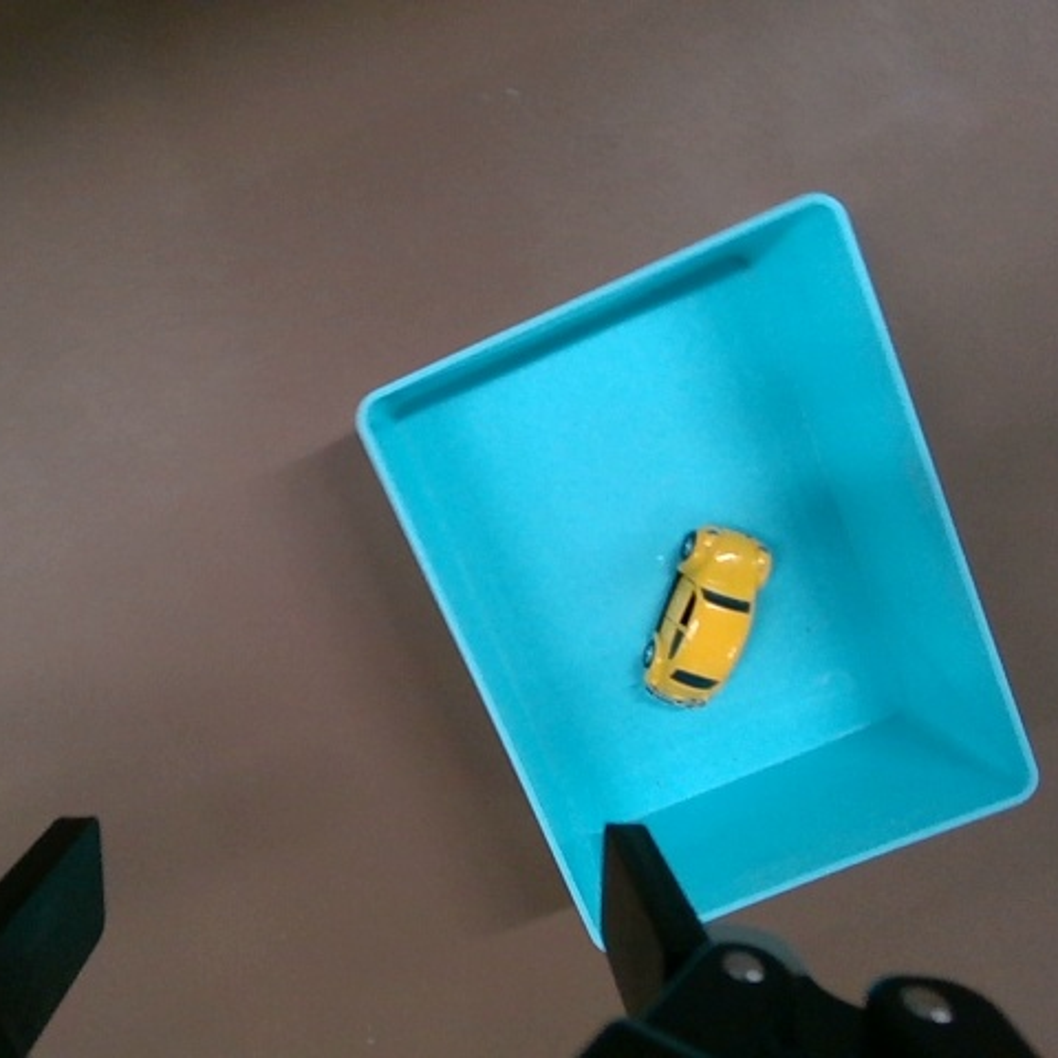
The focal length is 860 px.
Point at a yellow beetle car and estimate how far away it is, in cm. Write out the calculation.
Pixel: (724, 571)
Endpoints: (676, 701), (735, 533)
Size in the image = √((735 - 676)² + (701 - 533)²) = 178 px
Physical size ≈ 10.6 cm
Distance = focal length · physical size / size in the image = 860 · 10.6 / 178 = 51.2 cm
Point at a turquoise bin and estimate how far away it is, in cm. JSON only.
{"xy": [724, 386], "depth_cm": 50.3}
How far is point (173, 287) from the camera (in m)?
0.50
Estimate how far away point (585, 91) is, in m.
0.48
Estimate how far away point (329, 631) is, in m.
0.53
